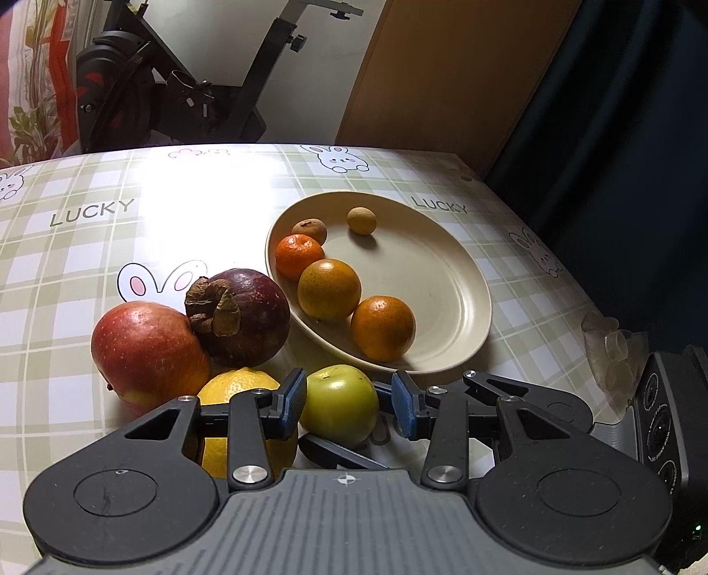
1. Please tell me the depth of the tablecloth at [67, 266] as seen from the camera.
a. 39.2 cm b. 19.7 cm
b
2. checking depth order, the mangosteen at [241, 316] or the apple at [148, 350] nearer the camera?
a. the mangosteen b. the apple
b
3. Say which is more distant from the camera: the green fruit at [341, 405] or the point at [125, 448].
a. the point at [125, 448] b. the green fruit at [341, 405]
b
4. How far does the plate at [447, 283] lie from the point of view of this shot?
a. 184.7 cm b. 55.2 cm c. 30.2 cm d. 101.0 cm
c
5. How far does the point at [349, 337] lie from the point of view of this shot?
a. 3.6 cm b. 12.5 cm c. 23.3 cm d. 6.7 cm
c
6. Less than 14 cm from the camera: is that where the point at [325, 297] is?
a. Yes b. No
b
